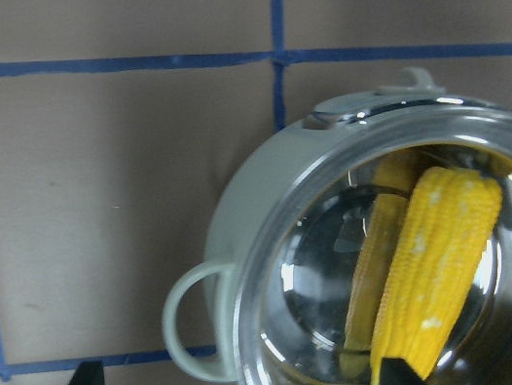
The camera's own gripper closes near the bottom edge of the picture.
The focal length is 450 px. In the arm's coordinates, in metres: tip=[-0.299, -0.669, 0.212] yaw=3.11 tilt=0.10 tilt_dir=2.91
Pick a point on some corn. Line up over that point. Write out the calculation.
Corn: at (455, 206)
Spot straight below the gripper: (210, 289)
Offset right in the picture ≈ 0.161 m
Offset up in the picture ≈ 0.038 m
Picture right, in the arm's axes = (cos(yaw), sin(yaw)) = (cos(3.11), sin(3.11)) = (-1.000, 0.032)
Picture up, in the arm's axes = (-sin(yaw), cos(yaw)) = (-0.032, -1.000)
Move = offset right * picture right + offset up * picture up = 0.161 * (-1.000, 0.032) + 0.038 * (-0.032, -1.000) = (-0.162, -0.033) m
Goal = tip + move = (-0.299, -0.669) + (-0.162, -0.033) = (-0.461, -0.702) m
Distance to move = sqrt((-0.162)^2 + (-0.033)^2) = 0.165 m
Lined up to begin with (within 0.02 m)? 0.165 >= 0.02, so no
